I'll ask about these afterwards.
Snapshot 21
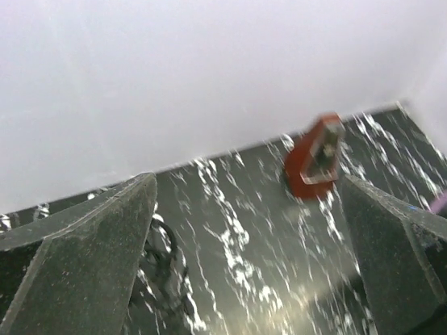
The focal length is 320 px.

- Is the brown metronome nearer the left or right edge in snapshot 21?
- right
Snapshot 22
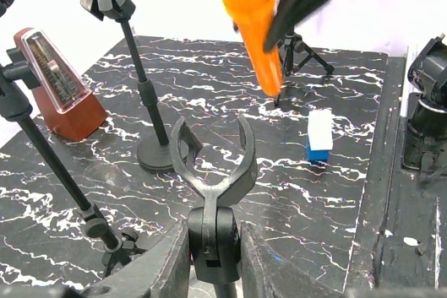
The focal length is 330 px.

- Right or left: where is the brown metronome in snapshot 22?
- left
